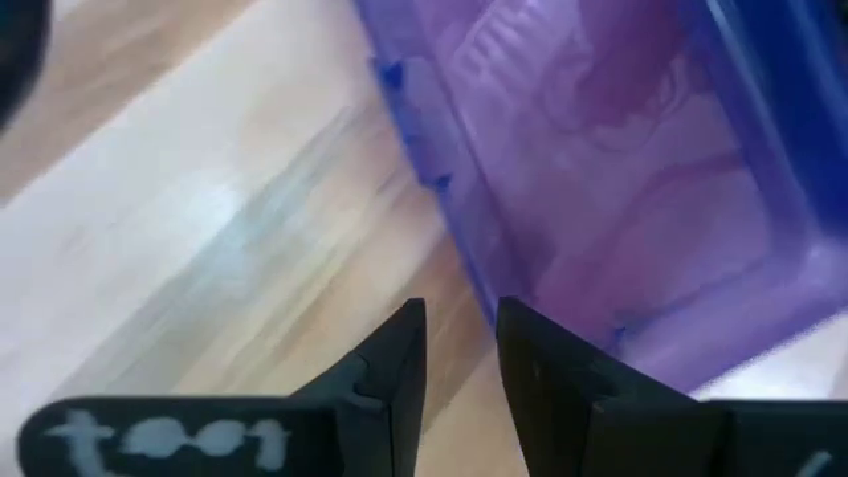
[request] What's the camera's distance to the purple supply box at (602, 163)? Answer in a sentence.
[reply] It's about 6.2 in away.
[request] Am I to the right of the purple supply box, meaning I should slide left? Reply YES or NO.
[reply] NO.
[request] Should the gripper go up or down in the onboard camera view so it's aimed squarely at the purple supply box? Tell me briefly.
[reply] Up in the wrist-cam view.
